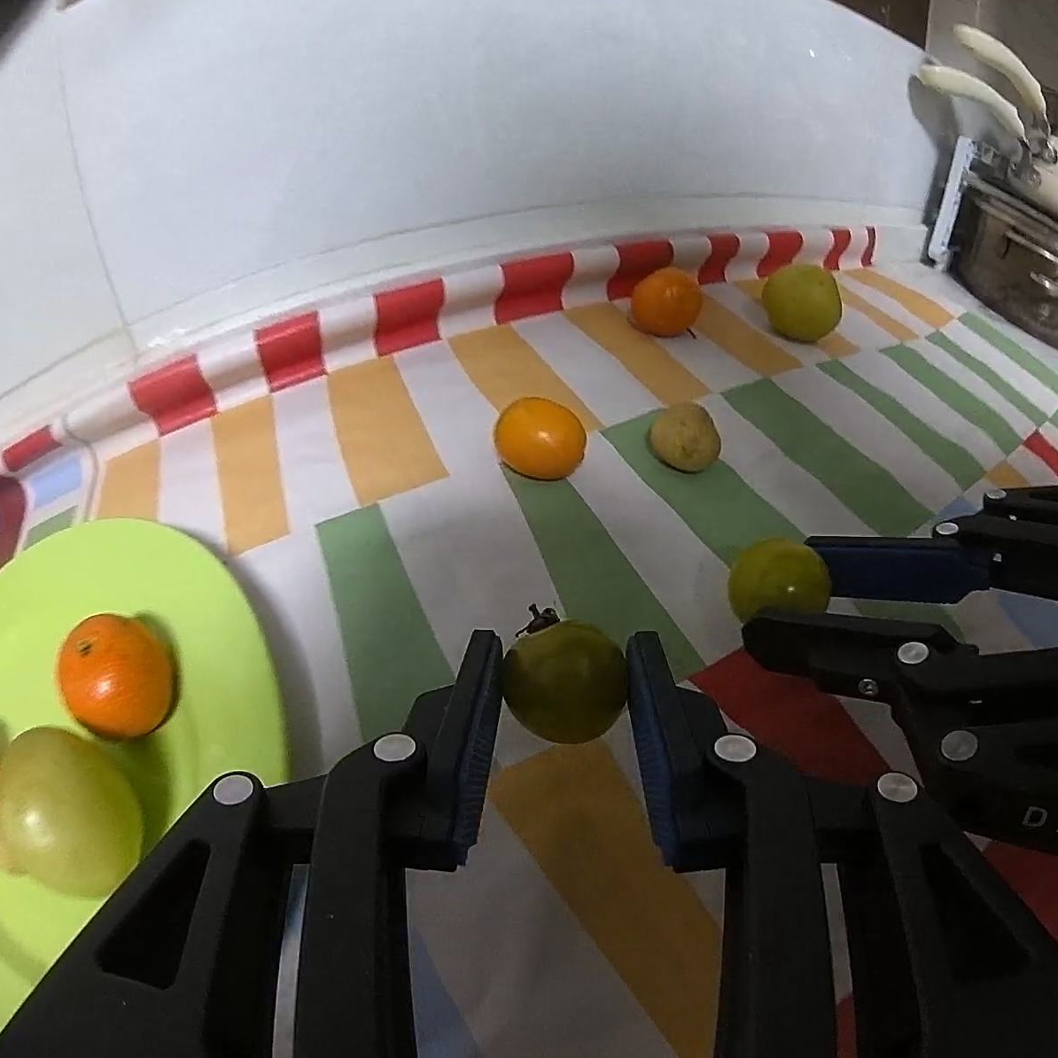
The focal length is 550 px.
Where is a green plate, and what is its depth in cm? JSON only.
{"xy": [128, 576], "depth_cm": 15.6}
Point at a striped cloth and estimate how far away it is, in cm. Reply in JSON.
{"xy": [355, 495], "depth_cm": 20.8}
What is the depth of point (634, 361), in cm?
27.8
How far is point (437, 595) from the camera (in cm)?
17.7
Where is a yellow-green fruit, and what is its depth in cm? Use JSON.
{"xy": [798, 296], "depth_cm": 28.1}
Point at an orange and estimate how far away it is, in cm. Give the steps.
Location: (537, 431)
Endpoints: (495, 423), (584, 453)
Apparent span = sqrt((584 - 495)^2 + (453 - 423)^2) = 94 px
Physical span ≈ 3.5 cm
Distance from the camera = focal length * physical span / apparent span = 550 * 3.5 / 94 = 20.5 cm
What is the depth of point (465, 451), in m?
0.23
